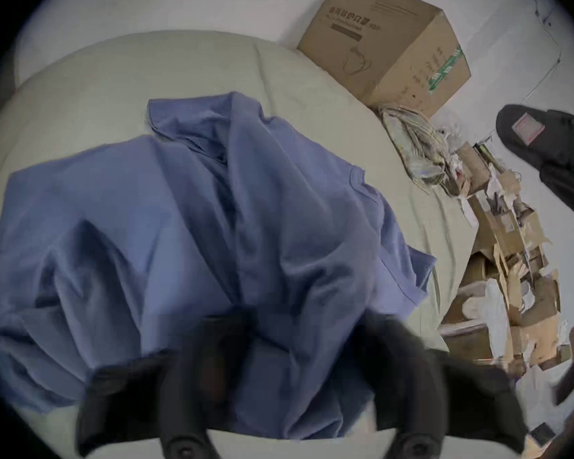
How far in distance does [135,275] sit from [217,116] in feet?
0.556

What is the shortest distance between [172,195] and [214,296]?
3.29 inches

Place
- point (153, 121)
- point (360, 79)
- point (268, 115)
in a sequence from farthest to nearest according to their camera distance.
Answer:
point (360, 79) → point (268, 115) → point (153, 121)

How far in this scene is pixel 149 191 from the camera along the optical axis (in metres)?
0.118

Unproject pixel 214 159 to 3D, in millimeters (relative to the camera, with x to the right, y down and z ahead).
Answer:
(-69, -66, 166)

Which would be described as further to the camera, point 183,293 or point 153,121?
point 153,121

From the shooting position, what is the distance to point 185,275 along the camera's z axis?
0.380 ft

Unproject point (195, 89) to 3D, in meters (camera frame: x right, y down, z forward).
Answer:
(-0.142, -0.209, 0.219)

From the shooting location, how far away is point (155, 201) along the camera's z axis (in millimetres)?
118

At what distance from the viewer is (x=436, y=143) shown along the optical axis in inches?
17.07

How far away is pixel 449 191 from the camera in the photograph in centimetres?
47.4

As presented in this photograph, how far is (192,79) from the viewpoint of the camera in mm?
231

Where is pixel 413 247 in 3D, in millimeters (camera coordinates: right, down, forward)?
(186, 27, 242)

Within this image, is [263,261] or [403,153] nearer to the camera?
[263,261]

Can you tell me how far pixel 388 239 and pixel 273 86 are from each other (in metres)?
0.345

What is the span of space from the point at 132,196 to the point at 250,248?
3.84 inches

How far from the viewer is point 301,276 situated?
0.378 feet

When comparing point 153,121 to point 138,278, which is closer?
point 138,278

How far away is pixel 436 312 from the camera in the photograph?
0.207 metres

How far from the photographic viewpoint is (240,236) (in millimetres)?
134

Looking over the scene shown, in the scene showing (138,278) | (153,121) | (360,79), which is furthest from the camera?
(360,79)

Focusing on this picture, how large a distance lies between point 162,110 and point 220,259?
7.79 inches

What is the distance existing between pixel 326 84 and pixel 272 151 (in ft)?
1.717
